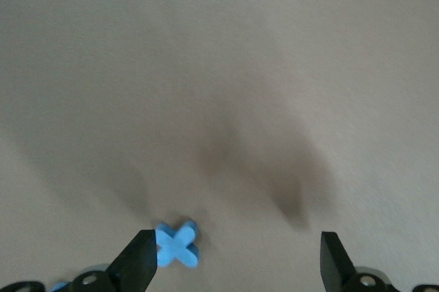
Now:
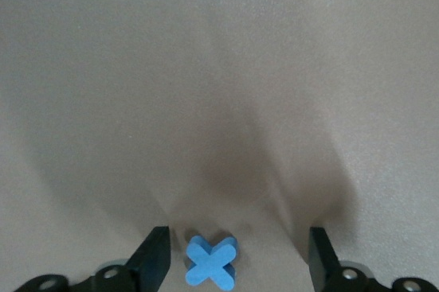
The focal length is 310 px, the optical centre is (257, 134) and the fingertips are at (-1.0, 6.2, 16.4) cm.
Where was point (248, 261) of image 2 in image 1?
[209, 240]
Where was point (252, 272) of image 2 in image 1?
[213, 249]
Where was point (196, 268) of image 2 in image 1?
[163, 251]
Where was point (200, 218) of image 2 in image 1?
[164, 207]
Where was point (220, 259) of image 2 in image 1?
[182, 241]
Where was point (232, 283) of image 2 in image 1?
[196, 260]
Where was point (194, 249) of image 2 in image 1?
[159, 235]
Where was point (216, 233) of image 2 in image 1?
[178, 219]
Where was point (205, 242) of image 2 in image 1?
[168, 227]
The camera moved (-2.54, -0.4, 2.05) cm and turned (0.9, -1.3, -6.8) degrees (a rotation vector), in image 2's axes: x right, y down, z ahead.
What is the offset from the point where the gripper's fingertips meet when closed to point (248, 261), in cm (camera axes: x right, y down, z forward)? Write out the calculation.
Match in image 1: (209, 240)
Lens distortion: small
Corrected for the turn = (209, 240) rotated by (-0.9, 1.3, 6.8) degrees = (203, 239)
Parallax in x = 203 - 248 = -45 px
Pixels from centre = 203 - 257 = -54 px
Depth = (focal length * move right - pixels from centre * move ahead) / parallax = (310 * (-2.54) - (-54) * 2.05) / (-45) = (-787.4 - (-110.7)) / (-45) = -676.7 / (-45) = 15.0 cm
Right of the camera = (x - centre x) * depth / focal length = (248 - 257) * 15.0 / 310 = -0.4 cm
Down from the camera = (y - centre y) * depth / focal length = (261 - 134) * 15.0 / 310 = 6.1 cm
From the fingertips = (right, down, depth) - fingertips = (-0.4, 6.1, 15.0) - (-1.0, 6.2, 16.4) = (0.6, -0.1, -1.4) cm
Would the fingertips close on that exact spot? yes
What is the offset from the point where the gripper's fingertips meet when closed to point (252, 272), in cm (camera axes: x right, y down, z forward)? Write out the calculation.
Match in image 1: (213, 249)
Lens distortion: small
Corrected for the turn = (213, 249) rotated by (-0.9, 1.3, 6.8) degrees = (206, 249)
Parallax in x = 206 - 252 = -46 px
Pixels from centre = 206 - 257 = -51 px
Depth = (focal length * move right - pixels from centre * move ahead) / parallax = (310 * (-2.54) - (-51) * 2.05) / (-46) = (-787.4 - (-104.55)) / (-46) = -682.85 / (-46) = 14.8 cm
Right of the camera = (x - centre x) * depth / focal length = (252 - 257) * 14.8 / 310 = -0.2 cm
Down from the camera = (y - centre y) * depth / focal length = (272 - 134) * 14.8 / 310 = 6.6 cm
From the fingertips = (right, down, depth) - fingertips = (-0.2, 6.6, 14.8) - (-1.0, 6.2, 16.4) = (0.8, 0.4, -1.6) cm
Would the fingertips close on that exact spot? yes
